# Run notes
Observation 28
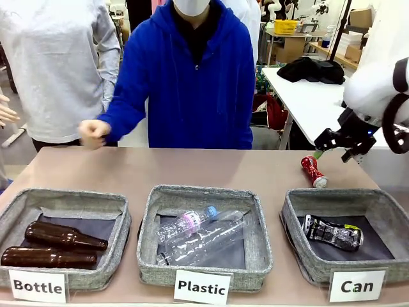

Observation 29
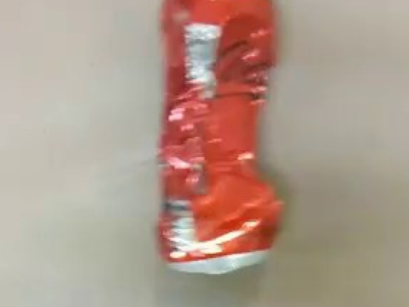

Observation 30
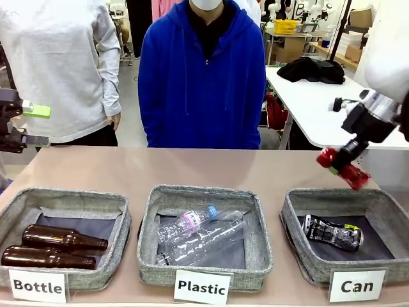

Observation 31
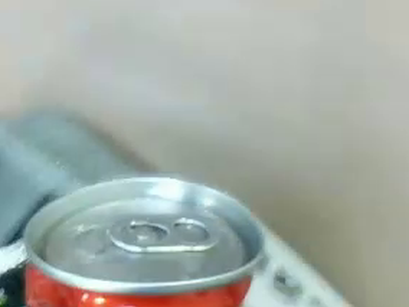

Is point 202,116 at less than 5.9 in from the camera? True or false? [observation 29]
false

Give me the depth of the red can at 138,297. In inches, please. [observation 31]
4.0

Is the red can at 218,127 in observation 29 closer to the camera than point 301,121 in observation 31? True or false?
true

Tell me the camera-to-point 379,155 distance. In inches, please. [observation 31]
10.8

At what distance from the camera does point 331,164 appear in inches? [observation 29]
10.2

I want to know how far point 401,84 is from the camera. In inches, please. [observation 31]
10.7

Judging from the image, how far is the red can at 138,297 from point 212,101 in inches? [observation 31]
7.5

